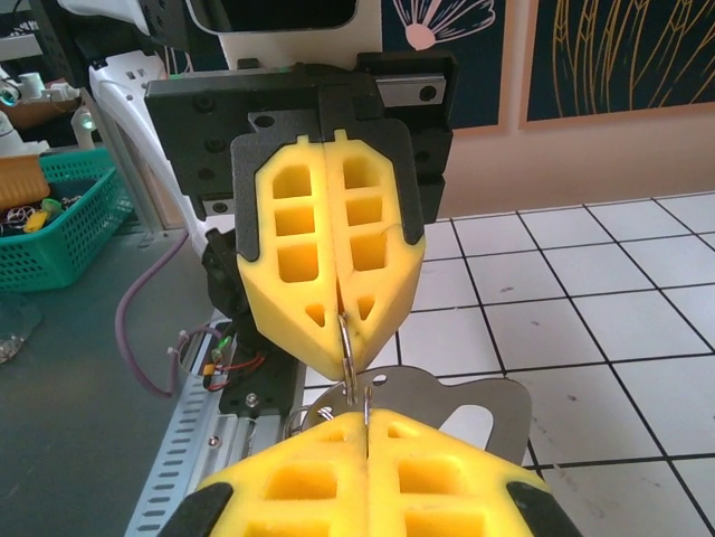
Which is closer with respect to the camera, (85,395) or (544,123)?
(85,395)

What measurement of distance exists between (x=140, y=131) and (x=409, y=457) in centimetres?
42.4

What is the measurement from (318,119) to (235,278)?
280 millimetres

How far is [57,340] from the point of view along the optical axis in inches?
21.57

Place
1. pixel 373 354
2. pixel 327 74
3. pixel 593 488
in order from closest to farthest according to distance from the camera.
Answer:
pixel 373 354 → pixel 327 74 → pixel 593 488

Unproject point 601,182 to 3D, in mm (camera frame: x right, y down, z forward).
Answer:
(398, -147, 713)

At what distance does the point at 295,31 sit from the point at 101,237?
0.707m

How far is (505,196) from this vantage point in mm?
725

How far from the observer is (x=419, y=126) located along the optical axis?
0.166 m

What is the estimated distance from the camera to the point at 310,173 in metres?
0.126

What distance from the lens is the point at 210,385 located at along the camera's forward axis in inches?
17.68

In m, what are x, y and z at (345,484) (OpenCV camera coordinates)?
(-0.002, 0.031, 0.064)

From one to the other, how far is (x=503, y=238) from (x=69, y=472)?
1.842 ft

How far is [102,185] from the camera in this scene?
2.232 feet

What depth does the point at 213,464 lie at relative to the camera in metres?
0.384

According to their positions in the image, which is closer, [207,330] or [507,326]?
[507,326]

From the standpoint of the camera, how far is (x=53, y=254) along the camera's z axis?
593 mm
